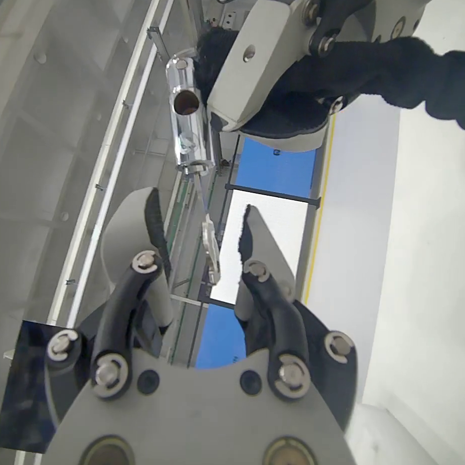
How long is the silver lock cylinder at its longest point?
(A) 0.082 m
(B) 0.115 m
(C) 0.059 m
(C) 0.059 m
How far should the jaws open to grab the silver lock cylinder?
0.016 m
What is the depth value of the silver lock cylinder?
(A) 0.178 m
(B) 0.066 m
(C) 0.109 m
(C) 0.109 m
